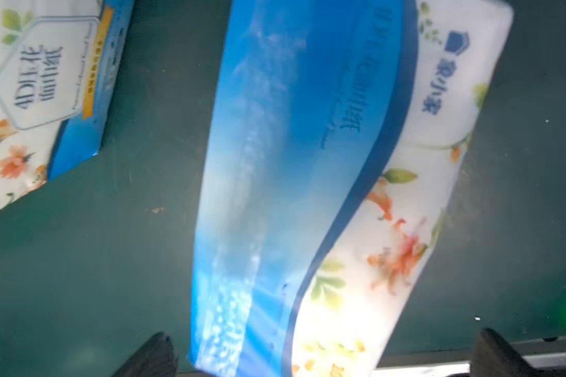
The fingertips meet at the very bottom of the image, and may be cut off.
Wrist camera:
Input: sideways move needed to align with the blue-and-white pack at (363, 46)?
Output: 1.1 cm to the right.
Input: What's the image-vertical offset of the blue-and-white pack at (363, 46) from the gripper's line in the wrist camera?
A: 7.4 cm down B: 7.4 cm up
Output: B
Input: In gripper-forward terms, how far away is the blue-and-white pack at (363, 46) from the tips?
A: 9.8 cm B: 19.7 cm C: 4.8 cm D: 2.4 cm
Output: D
